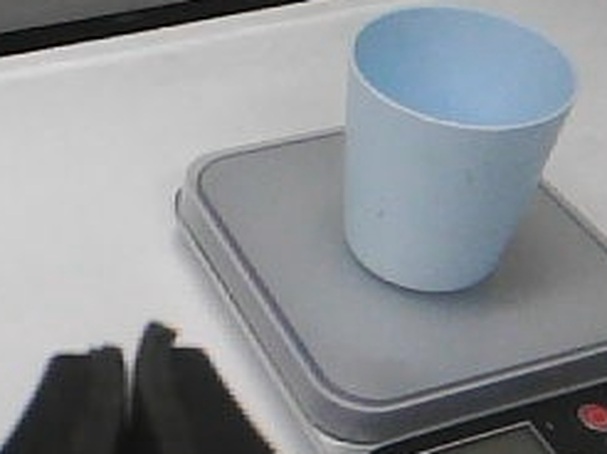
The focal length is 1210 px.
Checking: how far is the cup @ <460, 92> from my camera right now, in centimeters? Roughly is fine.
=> From the viewpoint of this photo, the cup @ <460, 92> is 44cm away.
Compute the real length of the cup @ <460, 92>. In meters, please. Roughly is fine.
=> In the real world, the longest dimension of the cup @ <460, 92> is about 0.10m.
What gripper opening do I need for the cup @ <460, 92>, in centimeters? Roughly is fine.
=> Measured across, the cup @ <460, 92> comes to 7cm.
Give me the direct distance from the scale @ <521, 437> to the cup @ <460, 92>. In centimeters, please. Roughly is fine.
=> The direct distance between the scale @ <521, 437> and the cup @ <460, 92> works out to 12cm.
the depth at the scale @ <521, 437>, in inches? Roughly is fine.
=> The camera is separated from the scale @ <521, 437> by 16in.
